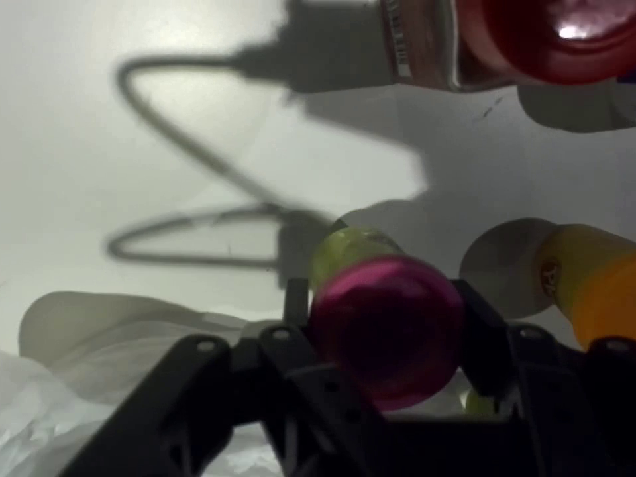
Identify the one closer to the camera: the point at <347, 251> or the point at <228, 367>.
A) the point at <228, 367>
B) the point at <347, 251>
A)
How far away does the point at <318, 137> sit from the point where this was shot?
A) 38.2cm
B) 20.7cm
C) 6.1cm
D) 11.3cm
B)
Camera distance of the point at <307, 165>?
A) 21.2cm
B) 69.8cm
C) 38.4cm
A)
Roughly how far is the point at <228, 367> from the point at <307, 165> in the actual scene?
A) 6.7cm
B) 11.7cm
B)
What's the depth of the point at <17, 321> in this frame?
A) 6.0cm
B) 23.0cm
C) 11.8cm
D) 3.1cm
B)
